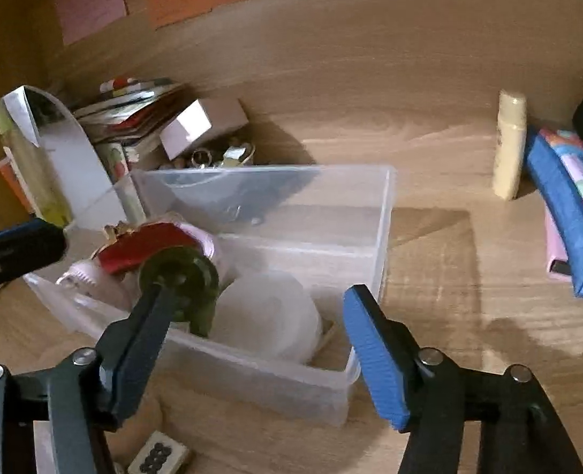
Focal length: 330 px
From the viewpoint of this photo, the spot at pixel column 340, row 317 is 223 mm away.
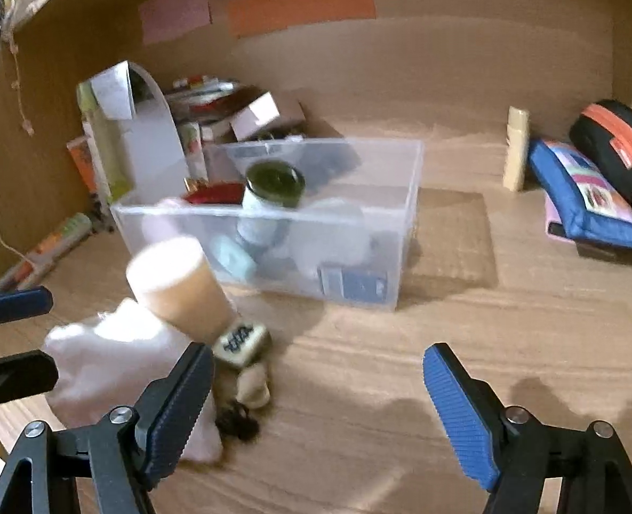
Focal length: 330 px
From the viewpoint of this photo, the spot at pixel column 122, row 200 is 269 mm away.
